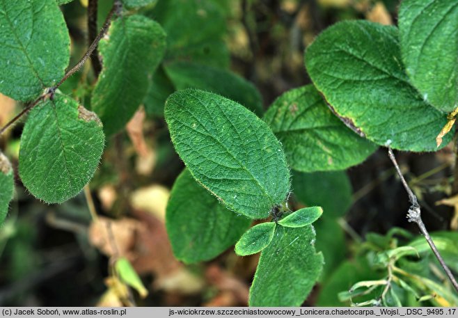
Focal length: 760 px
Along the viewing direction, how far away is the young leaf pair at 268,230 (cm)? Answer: The camera is 28.1 cm from the young leaf pair at 268,230.
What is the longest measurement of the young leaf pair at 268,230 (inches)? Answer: It's 1.4 in long.
